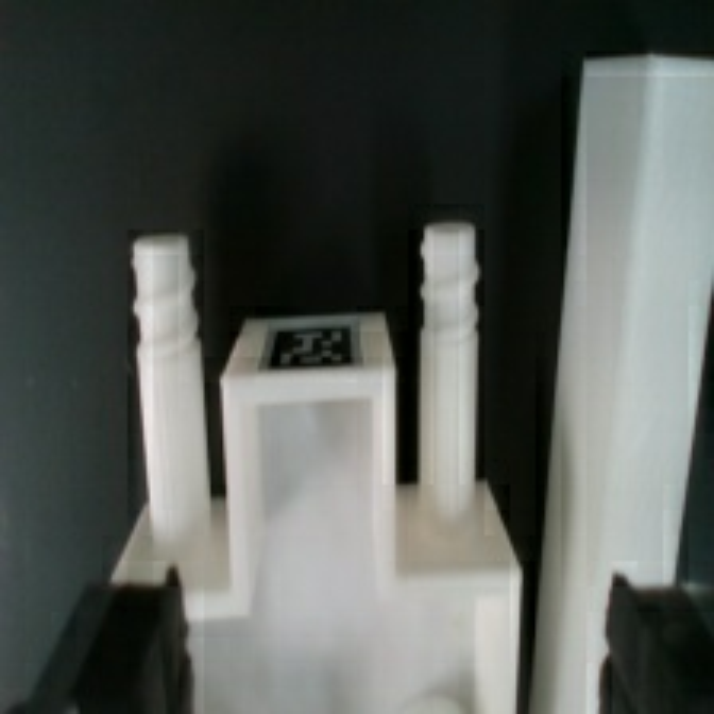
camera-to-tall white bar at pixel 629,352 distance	11.8 cm
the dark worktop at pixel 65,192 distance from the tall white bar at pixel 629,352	14.3 cm
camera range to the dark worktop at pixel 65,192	13.3 cm
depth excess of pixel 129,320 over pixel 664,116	2.8 cm
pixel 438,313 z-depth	12.0 cm
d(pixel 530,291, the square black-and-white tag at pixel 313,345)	6.5 cm
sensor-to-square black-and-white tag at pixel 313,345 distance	12.4 cm
